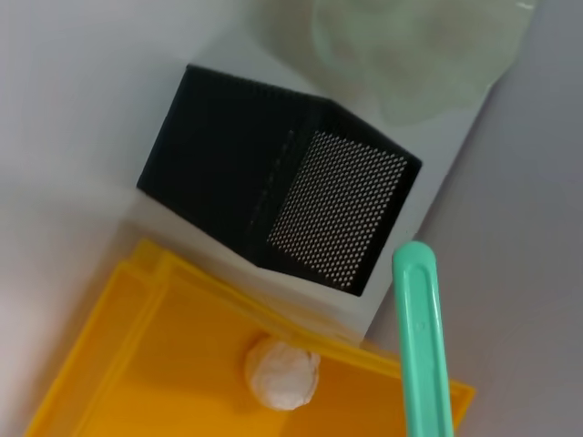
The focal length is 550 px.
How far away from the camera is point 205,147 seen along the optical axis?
258 millimetres

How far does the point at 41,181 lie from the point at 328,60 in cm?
15.2

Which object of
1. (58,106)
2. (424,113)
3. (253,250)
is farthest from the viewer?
(424,113)

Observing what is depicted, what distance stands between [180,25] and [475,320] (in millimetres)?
300

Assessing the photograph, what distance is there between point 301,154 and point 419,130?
243 mm

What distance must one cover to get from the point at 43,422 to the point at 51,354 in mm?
41

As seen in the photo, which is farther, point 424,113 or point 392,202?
point 424,113

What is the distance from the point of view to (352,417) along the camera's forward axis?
1.302 ft

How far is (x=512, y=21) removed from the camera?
0.380 metres

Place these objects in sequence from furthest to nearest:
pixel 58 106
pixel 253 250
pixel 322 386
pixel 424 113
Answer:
pixel 322 386 > pixel 424 113 > pixel 58 106 > pixel 253 250

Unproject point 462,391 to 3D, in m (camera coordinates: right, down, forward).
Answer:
(0.102, 0.107, 0.346)

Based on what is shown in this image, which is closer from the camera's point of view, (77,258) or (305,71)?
(77,258)

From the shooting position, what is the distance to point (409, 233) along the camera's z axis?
18.39 inches

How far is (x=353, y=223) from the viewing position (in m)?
0.276

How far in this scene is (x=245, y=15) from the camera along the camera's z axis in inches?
11.96

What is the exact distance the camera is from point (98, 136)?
27.1cm

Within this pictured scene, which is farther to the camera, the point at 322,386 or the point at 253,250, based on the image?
the point at 322,386

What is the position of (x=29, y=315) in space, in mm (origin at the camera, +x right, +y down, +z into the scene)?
(-133, 48, 277)

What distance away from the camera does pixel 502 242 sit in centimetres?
42.7

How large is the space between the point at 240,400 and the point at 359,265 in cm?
17.7

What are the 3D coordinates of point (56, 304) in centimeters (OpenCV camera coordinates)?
(-12.3, 4.3, 28.4)

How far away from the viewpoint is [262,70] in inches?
12.62

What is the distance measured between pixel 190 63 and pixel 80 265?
0.120m
